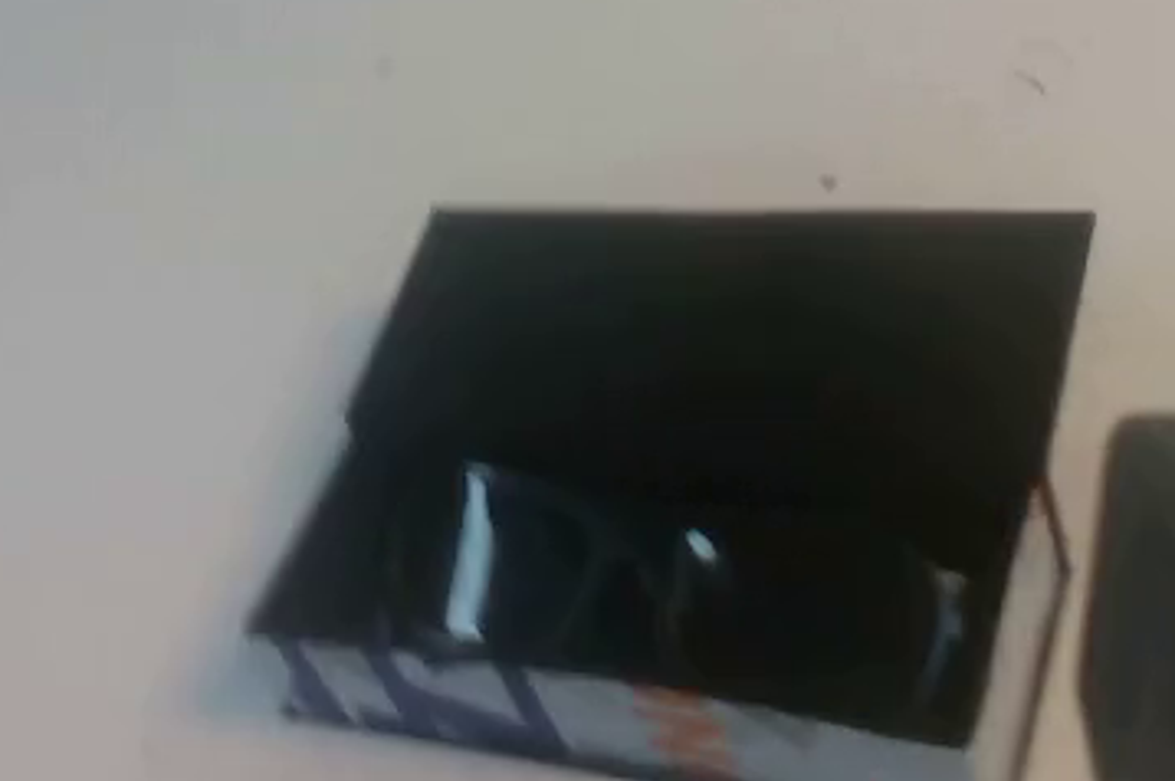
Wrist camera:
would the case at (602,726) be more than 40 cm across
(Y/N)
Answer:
N.
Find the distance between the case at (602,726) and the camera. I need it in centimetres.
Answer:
The camera is 41.2 cm from the case at (602,726).
